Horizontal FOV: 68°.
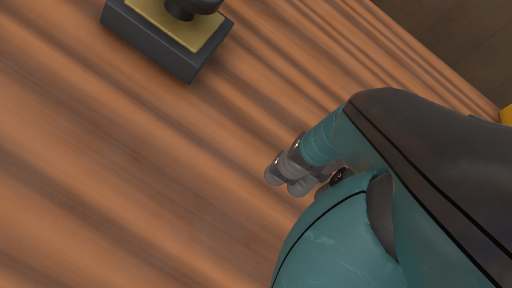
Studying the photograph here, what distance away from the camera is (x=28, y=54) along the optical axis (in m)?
0.273

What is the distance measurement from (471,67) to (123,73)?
1752 mm

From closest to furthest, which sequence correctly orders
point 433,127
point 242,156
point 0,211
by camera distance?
point 433,127 < point 0,211 < point 242,156

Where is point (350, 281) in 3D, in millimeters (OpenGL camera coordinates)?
(22, -32, -87)

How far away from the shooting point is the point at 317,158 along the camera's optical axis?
0.541 ft

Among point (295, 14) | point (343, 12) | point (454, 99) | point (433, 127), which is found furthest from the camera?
point (454, 99)

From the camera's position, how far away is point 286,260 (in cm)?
9.9

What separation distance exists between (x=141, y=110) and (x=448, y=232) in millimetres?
269

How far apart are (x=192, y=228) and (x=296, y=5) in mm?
384

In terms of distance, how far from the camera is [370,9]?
2.235 feet

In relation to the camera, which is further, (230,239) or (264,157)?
(264,157)

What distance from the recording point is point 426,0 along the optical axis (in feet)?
5.093

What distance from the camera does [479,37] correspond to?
158.5 cm

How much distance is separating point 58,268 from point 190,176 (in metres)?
0.109

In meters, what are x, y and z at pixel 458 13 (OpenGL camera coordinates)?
(0.826, 0.533, -1.549)

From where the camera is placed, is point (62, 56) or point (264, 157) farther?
point (264, 157)

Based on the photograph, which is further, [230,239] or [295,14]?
[295,14]

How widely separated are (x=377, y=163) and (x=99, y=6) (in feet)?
1.046

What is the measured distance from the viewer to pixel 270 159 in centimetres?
34.6

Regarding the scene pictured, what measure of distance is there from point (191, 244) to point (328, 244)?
0.621 ft

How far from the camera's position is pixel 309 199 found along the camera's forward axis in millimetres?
345

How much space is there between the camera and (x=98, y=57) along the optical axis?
0.305 meters

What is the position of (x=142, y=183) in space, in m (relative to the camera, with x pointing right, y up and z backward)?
(-0.080, -0.028, -0.267)
